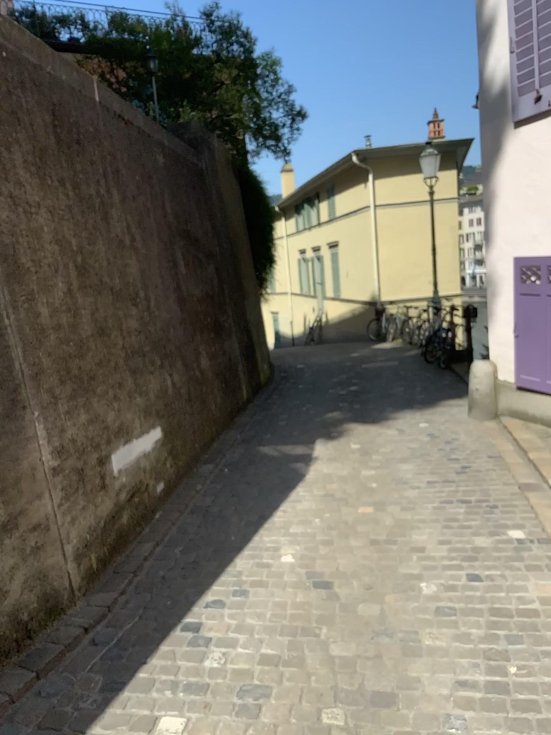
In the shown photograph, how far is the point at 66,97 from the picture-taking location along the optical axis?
3750 millimetres

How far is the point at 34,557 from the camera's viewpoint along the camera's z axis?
2.61 meters

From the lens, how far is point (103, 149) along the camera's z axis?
14.0 ft

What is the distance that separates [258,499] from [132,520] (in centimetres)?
94

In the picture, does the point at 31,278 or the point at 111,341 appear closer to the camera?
the point at 31,278

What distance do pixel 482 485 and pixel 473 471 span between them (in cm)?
33

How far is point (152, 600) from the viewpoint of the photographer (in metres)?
2.90

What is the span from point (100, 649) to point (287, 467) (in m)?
2.57

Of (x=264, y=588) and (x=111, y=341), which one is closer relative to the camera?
(x=264, y=588)

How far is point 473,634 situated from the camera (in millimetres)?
2439

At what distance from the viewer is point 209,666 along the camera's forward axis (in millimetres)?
2338

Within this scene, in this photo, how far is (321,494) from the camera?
14.0ft

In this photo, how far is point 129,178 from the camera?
4.78 m

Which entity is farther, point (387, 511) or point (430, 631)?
point (387, 511)

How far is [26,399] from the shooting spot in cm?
268

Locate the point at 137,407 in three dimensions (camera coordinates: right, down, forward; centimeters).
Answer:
(-92, 28, 411)

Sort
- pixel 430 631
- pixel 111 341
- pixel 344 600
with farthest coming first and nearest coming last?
pixel 111 341 > pixel 344 600 > pixel 430 631

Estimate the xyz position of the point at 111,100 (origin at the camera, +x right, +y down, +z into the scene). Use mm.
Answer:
(-1248, -2006, 4695)

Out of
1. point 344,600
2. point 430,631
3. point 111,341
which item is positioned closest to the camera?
point 430,631

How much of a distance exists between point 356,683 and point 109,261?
2.86 meters

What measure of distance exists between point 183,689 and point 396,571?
1225 millimetres

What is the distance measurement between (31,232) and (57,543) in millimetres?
1458

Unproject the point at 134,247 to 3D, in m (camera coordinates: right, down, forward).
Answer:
(-1.05, -0.88, 4.59)
